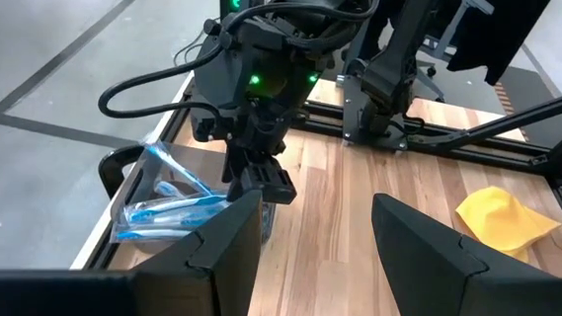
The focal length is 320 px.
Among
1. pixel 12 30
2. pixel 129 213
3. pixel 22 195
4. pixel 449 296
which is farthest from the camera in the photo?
pixel 12 30

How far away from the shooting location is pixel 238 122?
0.339m

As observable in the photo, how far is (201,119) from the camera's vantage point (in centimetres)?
32.6

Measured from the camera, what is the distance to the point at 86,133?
1714 millimetres

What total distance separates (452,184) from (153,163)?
0.521 metres

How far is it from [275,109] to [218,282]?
0.923 feet

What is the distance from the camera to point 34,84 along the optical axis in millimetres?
1915

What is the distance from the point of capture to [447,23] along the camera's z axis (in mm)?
1764

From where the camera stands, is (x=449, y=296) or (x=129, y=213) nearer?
(x=449, y=296)

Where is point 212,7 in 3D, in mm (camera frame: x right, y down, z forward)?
(-603, -1337, 2839)

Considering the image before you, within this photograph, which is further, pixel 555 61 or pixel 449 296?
pixel 555 61

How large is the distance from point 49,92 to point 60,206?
84.8 cm

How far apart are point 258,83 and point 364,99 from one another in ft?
1.522

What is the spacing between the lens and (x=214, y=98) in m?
0.285

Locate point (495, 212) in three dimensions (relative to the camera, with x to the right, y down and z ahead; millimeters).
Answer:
(352, 90, 509)

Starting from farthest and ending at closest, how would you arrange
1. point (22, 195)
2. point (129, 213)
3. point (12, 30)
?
point (12, 30)
point (22, 195)
point (129, 213)

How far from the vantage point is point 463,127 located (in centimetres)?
69.4

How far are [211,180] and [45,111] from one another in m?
1.768

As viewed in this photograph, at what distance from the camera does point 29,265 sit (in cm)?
124.8

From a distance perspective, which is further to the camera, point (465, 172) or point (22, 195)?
point (22, 195)

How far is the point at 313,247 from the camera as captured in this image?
47.3cm

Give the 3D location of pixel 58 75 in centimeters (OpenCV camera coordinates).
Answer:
(-137.0, -50.9, 199.8)

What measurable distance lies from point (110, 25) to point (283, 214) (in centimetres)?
258.5
